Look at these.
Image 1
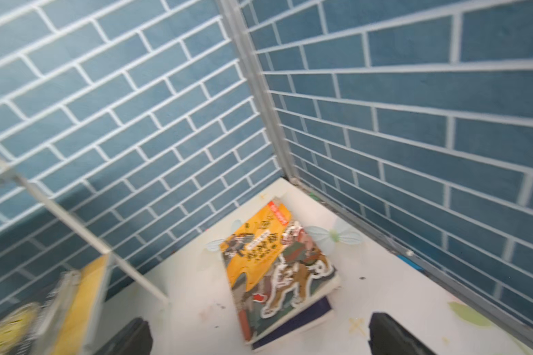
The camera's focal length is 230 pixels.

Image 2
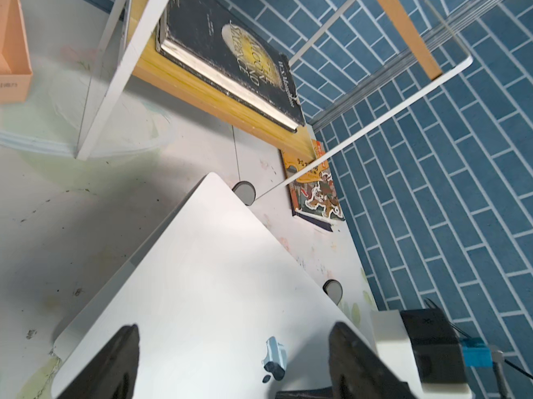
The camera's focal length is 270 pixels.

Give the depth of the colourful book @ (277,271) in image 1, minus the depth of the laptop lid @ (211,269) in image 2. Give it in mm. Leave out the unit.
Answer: 160
